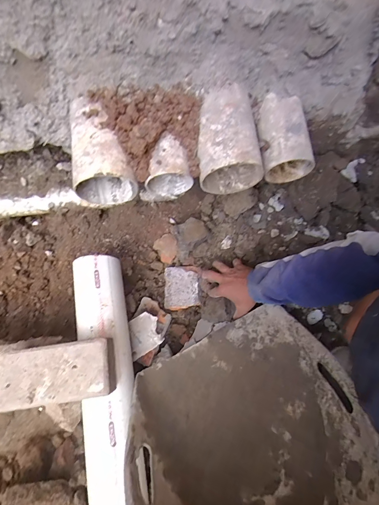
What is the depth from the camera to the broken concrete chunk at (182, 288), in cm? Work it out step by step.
Opposite edges: (180, 266), (180, 310)
Physical size parallel to the image plane ~ 12.1 cm
Apparent size = 310 - 266 = 44 px
Focal length ~ 280 px
Distance from the camera = focal length * physical size / apparent size = 280 * 12.1 / 44 = 77.0 cm
